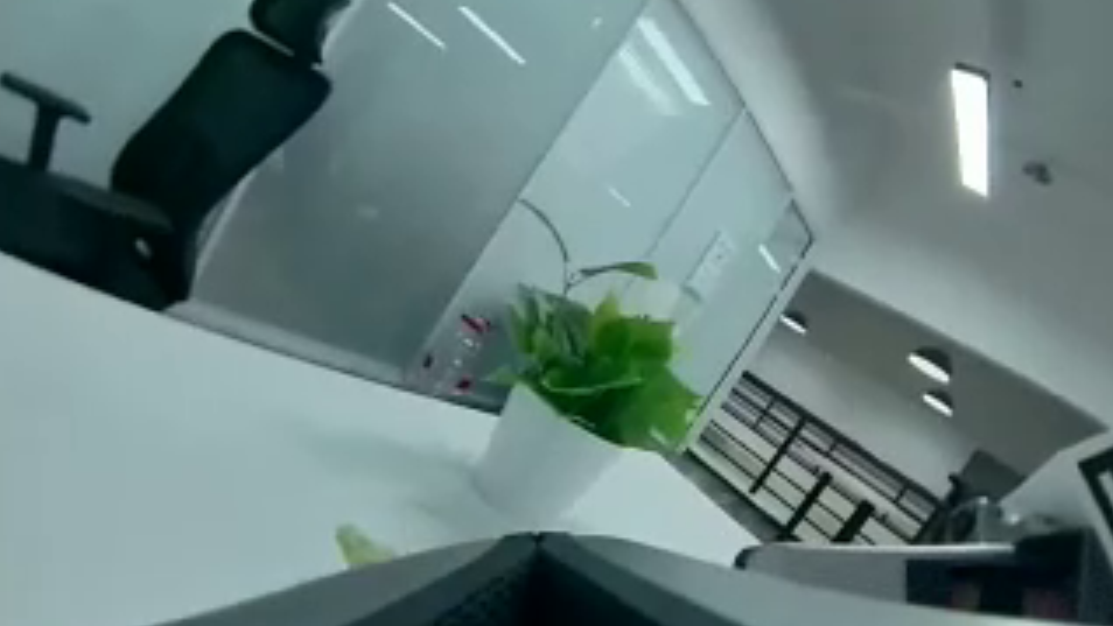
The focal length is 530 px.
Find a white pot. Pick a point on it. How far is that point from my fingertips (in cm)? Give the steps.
Where the fingertips would meet: at (559, 520), depth: about 11.0 cm
White pot: at (537, 466), depth: about 38.9 cm
Forward = object depth - fingertip depth = 38.9 - 11.0 = 27.9 cm
Right of the fingertips: about 0.2 cm
Down from the fingertips: about 9.1 cm
Straight-line distance = sqrt(forward^2 + right^2 + down^2) = sqrt(27.9^2 + 0.2^2 + 9.1^2) = 29.3 cm
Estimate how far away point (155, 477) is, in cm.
21.8
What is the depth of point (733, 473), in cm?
408.2
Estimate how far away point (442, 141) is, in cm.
210.7
